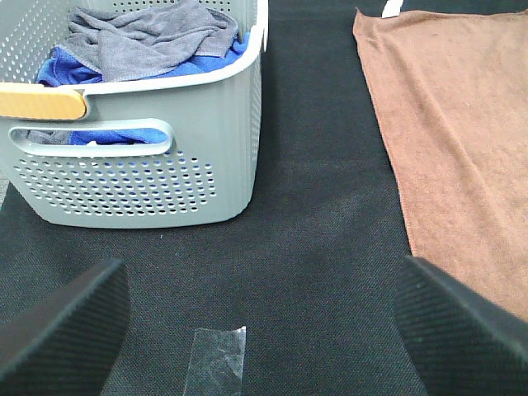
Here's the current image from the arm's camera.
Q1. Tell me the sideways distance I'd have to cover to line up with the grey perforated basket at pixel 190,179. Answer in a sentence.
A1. The TCP must translate sideways to align with the grey perforated basket at pixel 190,179, by 6.0 cm to the left.

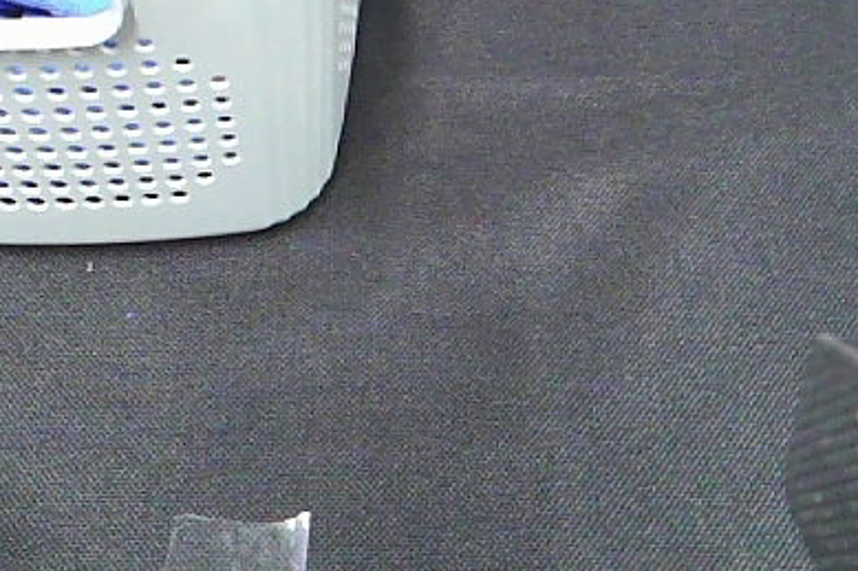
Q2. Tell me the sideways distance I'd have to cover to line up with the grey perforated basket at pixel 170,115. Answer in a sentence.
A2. The TCP must translate sideways to align with the grey perforated basket at pixel 170,115, by 6.0 cm to the left.

